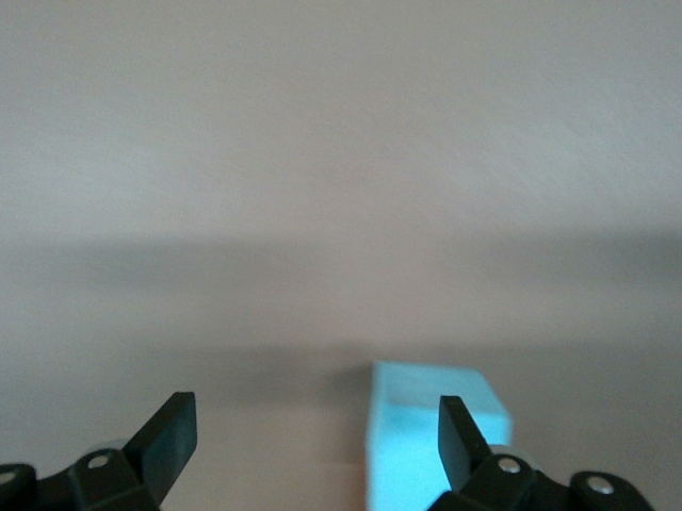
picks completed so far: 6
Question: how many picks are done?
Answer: 6 picks are done so far.

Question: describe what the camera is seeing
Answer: Two black gripper fingers are at the bottom of the view, with a light blue block by the right one against a plain greyish surface.

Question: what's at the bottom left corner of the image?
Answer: a black gripper finger

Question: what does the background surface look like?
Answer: It's a plain, smooth greyish-beige surface with soft shadows across it.

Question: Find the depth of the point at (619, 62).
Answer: Close to 22.2 centimetres.

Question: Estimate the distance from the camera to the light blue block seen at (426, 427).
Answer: 19.6 centimetres.

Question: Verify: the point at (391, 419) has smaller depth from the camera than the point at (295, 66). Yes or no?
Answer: yes

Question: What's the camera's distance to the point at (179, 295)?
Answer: It's roughly 25.5 centimetres from the lens.

